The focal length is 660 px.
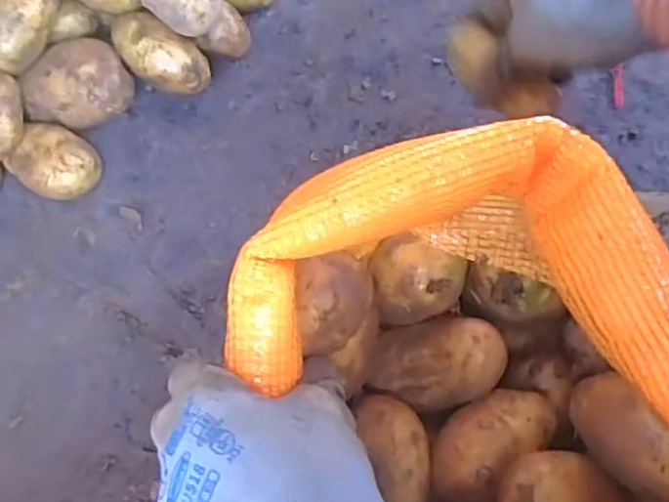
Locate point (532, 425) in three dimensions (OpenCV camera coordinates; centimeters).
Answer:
(11.2, 9.8, 37.0)

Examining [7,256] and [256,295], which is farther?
[7,256]

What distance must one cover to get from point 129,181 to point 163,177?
3.0 cm

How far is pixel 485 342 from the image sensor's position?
37.2 centimetres

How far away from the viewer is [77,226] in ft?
1.847

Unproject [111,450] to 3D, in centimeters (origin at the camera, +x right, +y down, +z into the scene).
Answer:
(-16.8, 15.0, 49.4)

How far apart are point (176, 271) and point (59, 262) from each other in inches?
4.01

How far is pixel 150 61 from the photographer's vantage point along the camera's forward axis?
1.837ft

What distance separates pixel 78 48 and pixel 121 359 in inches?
10.41

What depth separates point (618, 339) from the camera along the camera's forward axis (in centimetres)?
29.4

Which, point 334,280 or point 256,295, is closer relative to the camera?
point 256,295

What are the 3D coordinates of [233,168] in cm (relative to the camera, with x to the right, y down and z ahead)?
(-8.9, -7.3, 57.8)

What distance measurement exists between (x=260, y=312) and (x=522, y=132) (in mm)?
143

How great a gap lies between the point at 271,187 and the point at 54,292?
0.661 ft

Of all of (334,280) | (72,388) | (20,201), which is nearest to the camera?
(334,280)

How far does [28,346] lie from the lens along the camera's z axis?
529 millimetres

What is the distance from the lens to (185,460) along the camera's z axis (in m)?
0.262

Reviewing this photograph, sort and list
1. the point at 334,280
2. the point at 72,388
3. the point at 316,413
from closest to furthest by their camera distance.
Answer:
the point at 316,413 < the point at 334,280 < the point at 72,388

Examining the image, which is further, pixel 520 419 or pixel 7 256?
pixel 7 256

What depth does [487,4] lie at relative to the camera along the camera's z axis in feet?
1.469

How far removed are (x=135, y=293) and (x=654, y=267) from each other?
0.394 m

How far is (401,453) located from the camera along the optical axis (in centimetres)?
35.9

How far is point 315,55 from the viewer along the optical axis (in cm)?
62.2
